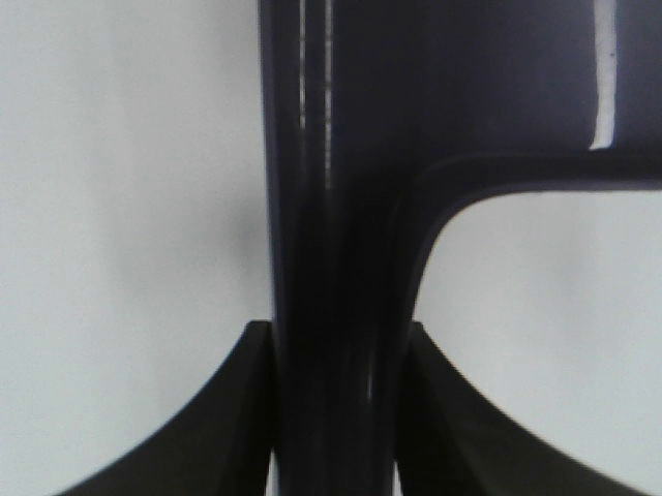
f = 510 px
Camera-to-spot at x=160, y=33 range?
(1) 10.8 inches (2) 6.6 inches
2
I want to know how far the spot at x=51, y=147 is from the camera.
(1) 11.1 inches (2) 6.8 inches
2
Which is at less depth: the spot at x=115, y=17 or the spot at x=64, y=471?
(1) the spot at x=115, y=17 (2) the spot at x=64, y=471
1
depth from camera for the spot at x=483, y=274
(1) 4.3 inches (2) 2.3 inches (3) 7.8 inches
3
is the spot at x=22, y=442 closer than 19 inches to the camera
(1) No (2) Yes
2
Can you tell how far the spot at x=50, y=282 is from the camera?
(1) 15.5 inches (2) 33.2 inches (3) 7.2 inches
3
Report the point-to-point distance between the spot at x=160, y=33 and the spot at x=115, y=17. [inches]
0.6 inches.
